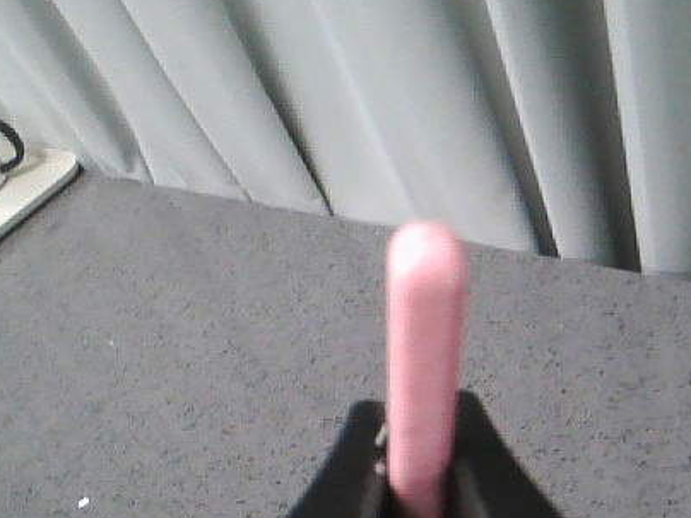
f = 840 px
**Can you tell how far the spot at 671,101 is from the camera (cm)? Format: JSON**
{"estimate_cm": 48.4}

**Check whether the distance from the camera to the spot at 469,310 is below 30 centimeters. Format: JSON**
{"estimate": false}

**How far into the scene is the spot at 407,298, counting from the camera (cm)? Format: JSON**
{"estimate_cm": 8.0}

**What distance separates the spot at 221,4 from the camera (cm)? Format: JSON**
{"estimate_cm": 63.6}

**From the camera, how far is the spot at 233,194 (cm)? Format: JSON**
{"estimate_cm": 79.9}

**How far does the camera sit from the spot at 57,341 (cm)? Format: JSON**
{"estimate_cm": 72.6}

